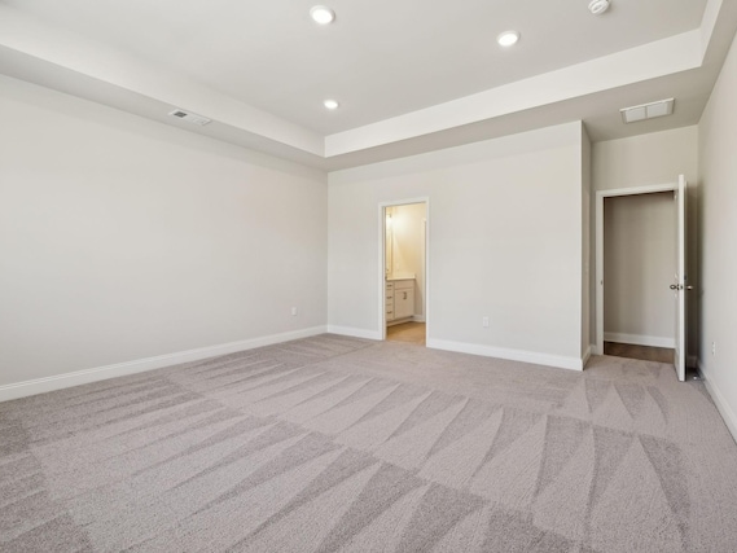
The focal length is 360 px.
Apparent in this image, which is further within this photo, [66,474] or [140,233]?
[140,233]

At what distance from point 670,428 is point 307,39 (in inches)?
155

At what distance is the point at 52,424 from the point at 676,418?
4457 millimetres

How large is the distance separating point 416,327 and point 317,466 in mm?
4985

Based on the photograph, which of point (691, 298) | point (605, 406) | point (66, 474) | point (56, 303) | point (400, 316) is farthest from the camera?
point (400, 316)

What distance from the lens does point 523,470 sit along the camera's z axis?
1951 millimetres

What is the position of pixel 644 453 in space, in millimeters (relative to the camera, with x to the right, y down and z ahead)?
(1633, 1049, 2102)

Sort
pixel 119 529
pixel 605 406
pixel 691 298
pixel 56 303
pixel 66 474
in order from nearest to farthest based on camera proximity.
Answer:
1. pixel 119 529
2. pixel 66 474
3. pixel 605 406
4. pixel 56 303
5. pixel 691 298

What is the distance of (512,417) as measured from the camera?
2646 mm

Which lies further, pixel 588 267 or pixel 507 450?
pixel 588 267

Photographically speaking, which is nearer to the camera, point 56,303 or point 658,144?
point 56,303

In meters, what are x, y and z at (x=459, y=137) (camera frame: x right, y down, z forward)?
(1.10, -1.67, 4.35)

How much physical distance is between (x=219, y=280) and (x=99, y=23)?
263 cm

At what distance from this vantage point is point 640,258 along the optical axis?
4.96m

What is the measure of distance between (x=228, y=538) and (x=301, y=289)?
4.23 metres

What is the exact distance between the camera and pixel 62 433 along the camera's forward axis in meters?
2.49

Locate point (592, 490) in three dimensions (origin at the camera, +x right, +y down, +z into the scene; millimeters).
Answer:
(1111, 1058, 1769)

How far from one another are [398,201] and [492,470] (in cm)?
394

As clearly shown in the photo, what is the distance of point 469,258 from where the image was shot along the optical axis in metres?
4.61

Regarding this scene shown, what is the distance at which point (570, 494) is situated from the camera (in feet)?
5.72

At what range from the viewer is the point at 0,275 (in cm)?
307

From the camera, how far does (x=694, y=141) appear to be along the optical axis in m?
3.93

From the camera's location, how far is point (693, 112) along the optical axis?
11.7 feet
